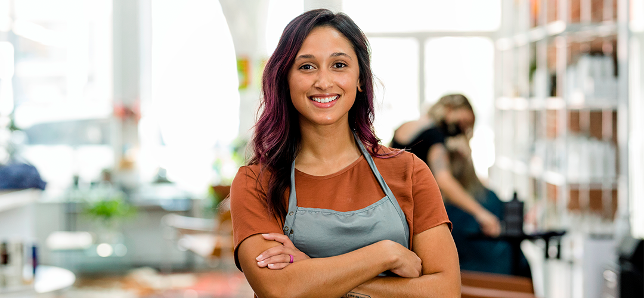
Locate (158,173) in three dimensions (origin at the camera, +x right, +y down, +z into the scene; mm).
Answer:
(-1814, 268, 6504)

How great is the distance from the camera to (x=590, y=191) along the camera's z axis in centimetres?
362

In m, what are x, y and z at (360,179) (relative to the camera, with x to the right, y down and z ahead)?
(0.09, 0.07, 1.38)

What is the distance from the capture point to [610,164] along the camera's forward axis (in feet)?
11.3

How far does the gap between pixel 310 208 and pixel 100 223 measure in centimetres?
530

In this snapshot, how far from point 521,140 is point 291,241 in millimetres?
4587

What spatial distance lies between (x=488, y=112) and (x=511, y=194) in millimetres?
1309

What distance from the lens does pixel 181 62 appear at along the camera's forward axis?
6.65m

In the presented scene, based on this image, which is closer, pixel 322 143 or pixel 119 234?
pixel 322 143

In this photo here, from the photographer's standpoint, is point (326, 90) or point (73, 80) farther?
point (73, 80)

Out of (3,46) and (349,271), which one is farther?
(3,46)

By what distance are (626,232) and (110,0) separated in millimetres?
5425

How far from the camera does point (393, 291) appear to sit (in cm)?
133

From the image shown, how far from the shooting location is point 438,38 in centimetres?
685

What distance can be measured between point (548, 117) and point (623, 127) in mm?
1078

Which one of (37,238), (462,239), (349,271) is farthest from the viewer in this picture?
(37,238)

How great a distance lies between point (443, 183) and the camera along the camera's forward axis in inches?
139

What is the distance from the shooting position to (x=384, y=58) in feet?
22.5

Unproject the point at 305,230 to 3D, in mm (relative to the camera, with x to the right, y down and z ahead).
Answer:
(-37, 185, 1325)

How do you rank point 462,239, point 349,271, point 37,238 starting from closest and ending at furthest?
point 349,271 < point 462,239 < point 37,238

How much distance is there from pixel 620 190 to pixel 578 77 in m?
0.73

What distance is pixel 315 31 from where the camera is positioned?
1319 mm

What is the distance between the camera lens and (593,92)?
134 inches
